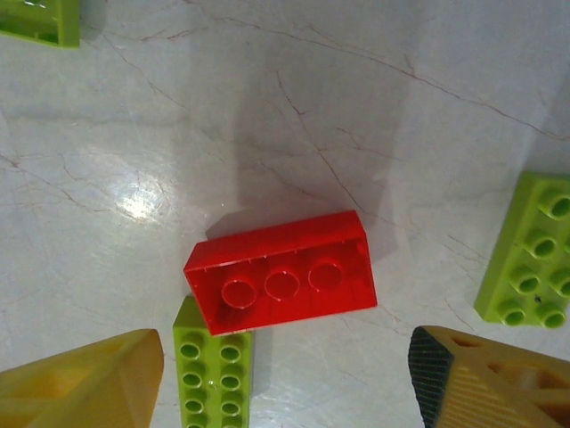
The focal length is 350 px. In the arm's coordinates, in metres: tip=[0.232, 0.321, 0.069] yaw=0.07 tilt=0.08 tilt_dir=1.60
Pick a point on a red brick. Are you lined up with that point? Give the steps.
Red brick: at (280, 281)
Where the gripper would land: (285, 279)
Gap right in the image ≈ -0.002 m
Gap up in the image ≈ -0.002 m
Image right, in the arm's axes = (cos(yaw), sin(yaw)) = (cos(0.07), sin(0.07)) = (0.998, 0.070)
Image up, in the arm's axes = (-sin(yaw), cos(yaw)) = (-0.070, 0.998)
Move = gap right × image right + gap up × image up = -0.002 × (0.998, 0.070) + (-0.002) × (-0.070, 0.998) = (-0.002, -0.002) m
Goal = tip + move = (0.232, 0.321) + (-0.002, -0.002) = (0.230, 0.319) m
Length of the move = √((-0.002)² + (-0.002)²) = 0.003 m
Lined up (within 0.02 m)? 0.003 < 0.02, so yes
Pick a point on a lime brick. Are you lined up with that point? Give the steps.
Lime brick: at (212, 374)
Where the gripper would land: (285, 279)
Gap right in the image ≈ -0.032 m
Gap up in the image ≈ -0.050 m
Image right, in the arm's axes = (cos(yaw), sin(yaw)) = (cos(0.07), sin(0.07)) = (0.998, 0.070)
Image up, in the arm's axes = (-sin(yaw), cos(yaw)) = (-0.070, 0.998)
Move = gap right × image right + gap up × image up = -0.032 × (0.998, 0.070) + (-0.050) × (-0.070, 0.998) = (-0.028, -0.052) m
Goal = tip + move = (0.232, 0.321) + (-0.028, -0.052) = (0.204, 0.269) m
Length of the move = √((-0.028)² + (-0.052)²) = 0.059 m
Lined up (within 0.02 m)? 0.059 ≥ 0.02, so no
